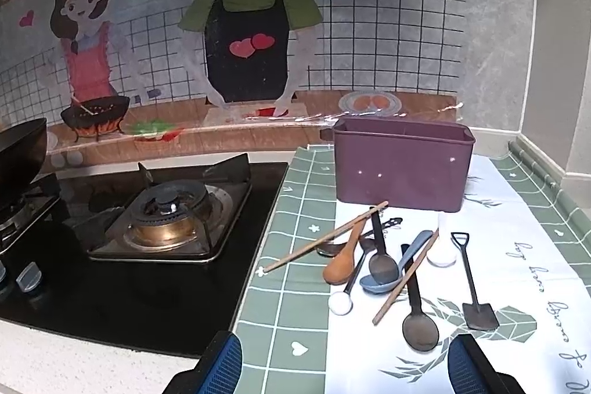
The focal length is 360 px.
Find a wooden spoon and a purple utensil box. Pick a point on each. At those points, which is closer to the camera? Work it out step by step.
Wooden spoon: at (337, 272), depth ≈ 37.1 cm
Purple utensil box: at (404, 162), depth ≈ 45.8 cm
Depths: 37.1 < 45.8
Closer to the camera: wooden spoon
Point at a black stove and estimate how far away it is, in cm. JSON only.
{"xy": [140, 259], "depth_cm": 38.9}
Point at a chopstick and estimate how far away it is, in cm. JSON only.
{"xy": [378, 207], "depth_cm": 47.8}
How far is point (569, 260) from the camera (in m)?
0.396
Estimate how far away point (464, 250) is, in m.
0.414
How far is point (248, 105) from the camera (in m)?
0.643
